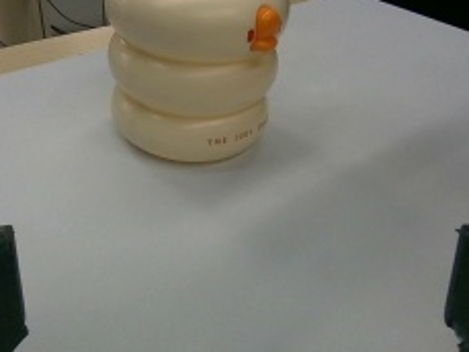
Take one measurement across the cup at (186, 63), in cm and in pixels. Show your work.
Real size ≈ 9.7 cm
Edges: (109, 63), (277, 63)
Size in pixels = 277 − 109 = 168 px
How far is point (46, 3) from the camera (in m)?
1.58
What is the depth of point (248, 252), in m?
0.23
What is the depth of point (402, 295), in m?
0.22
